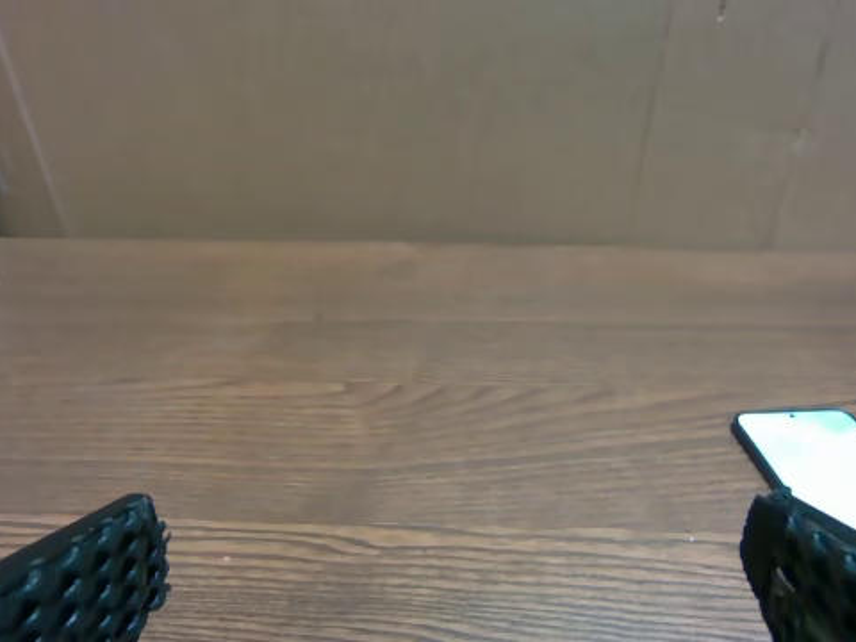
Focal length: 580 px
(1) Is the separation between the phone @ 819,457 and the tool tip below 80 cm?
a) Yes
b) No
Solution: a) Yes
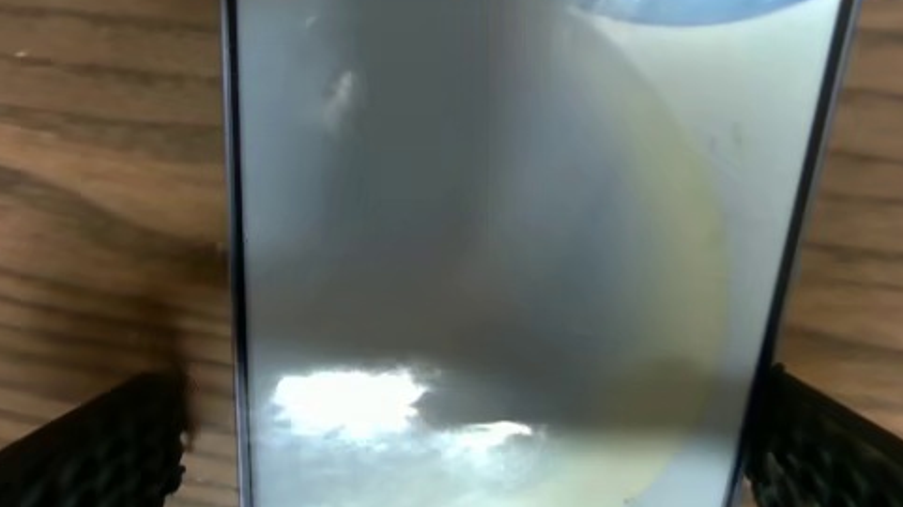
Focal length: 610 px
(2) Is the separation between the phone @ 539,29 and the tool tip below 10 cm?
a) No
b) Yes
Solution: b) Yes
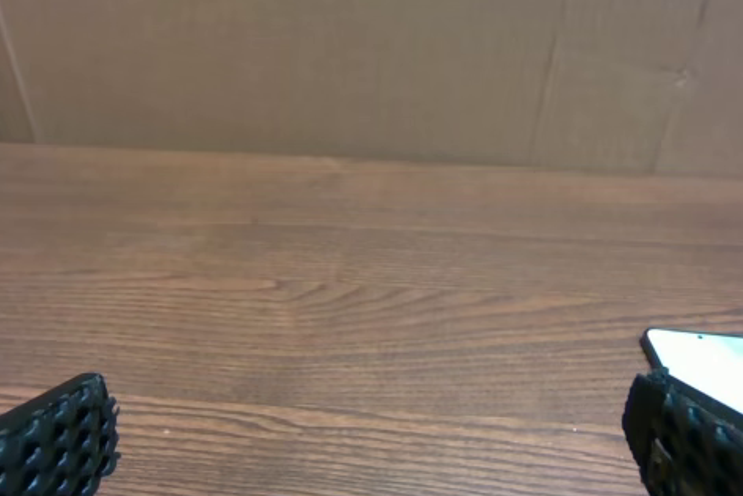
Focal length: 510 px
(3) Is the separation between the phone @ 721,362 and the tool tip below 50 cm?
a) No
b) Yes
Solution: b) Yes
